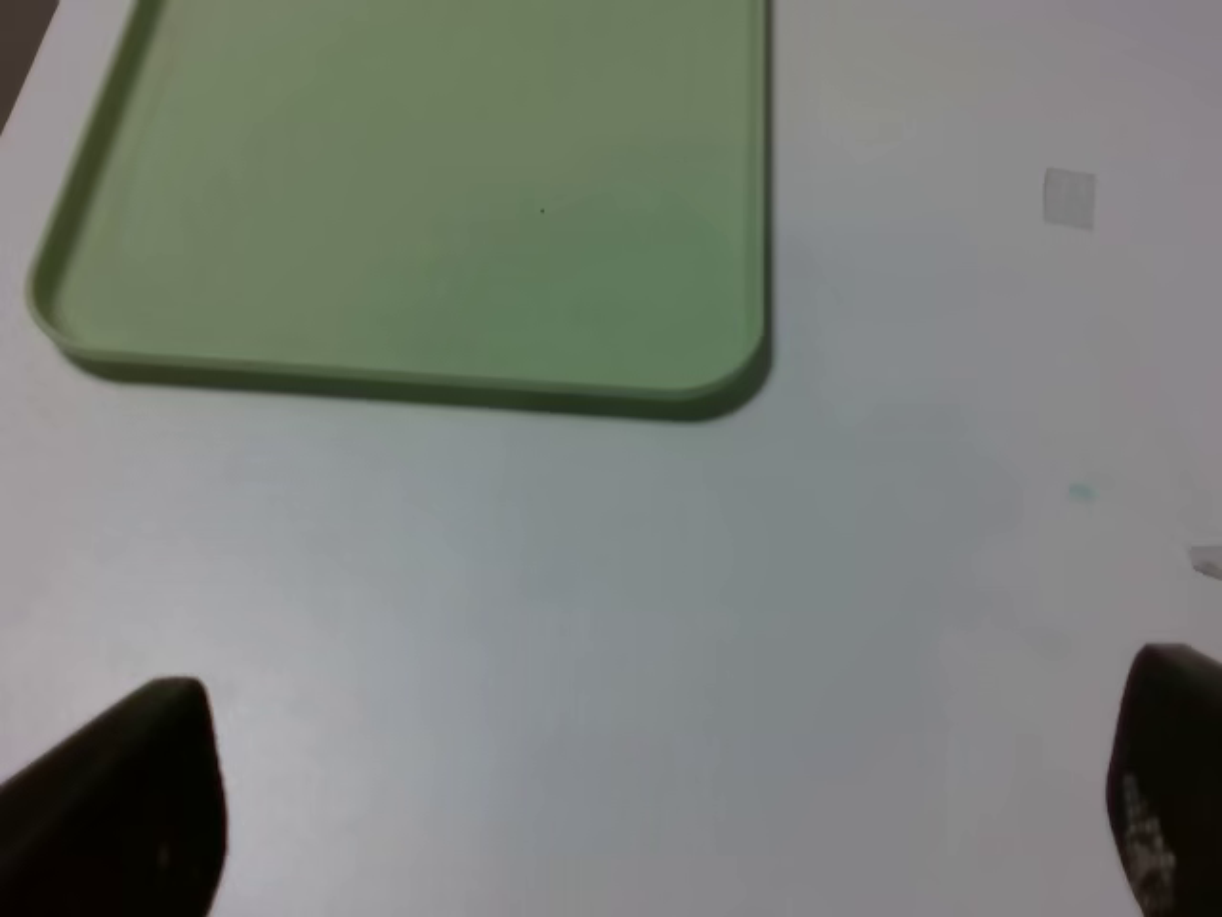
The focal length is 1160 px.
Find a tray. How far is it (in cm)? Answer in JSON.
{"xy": [422, 191], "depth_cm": 45.7}
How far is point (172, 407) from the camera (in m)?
0.41
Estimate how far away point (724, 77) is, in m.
0.49
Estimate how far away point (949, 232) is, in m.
0.46
